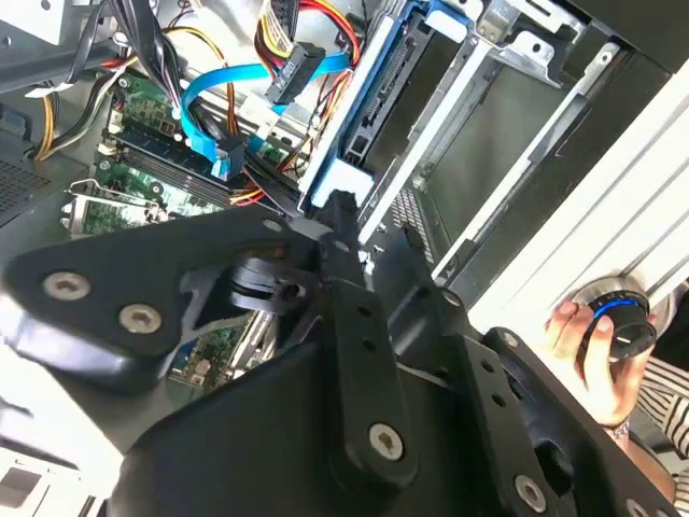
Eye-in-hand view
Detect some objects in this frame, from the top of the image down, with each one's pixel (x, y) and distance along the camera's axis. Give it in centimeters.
- black cable bundle: [137, 21], 20.1 cm
- black cable connector: [360, 25], 27.5 cm
- black cable bundle: [87, 38], 23.2 cm
- black cable connector: [305, 57], 14.7 cm
- black cable bundle: [100, 82], 30.8 cm
- green circuit board: [145, 105], 32.2 cm
- blue ribbon cable: [200, 142], 17.1 cm
- green circuit board: [271, 154], 34.4 cm
- green circuit board: [99, 218], 37.3 cm
- green circuit board: [204, 363], 43.4 cm

